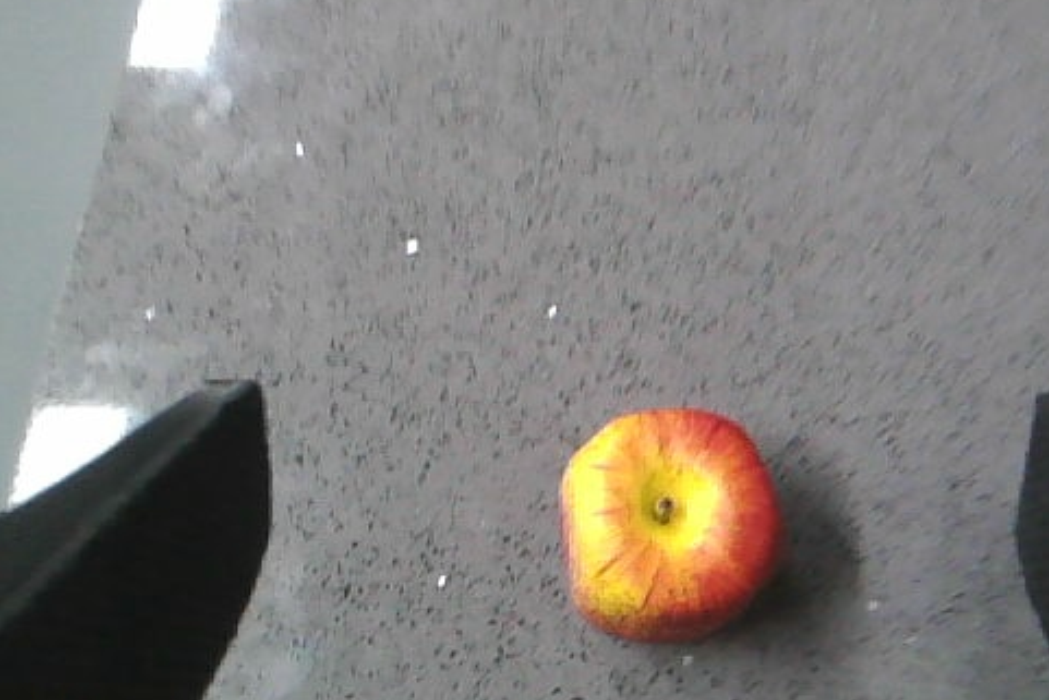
Prompt: Any idea how wide the apple is in cm? Just the number.
Response: 6.3

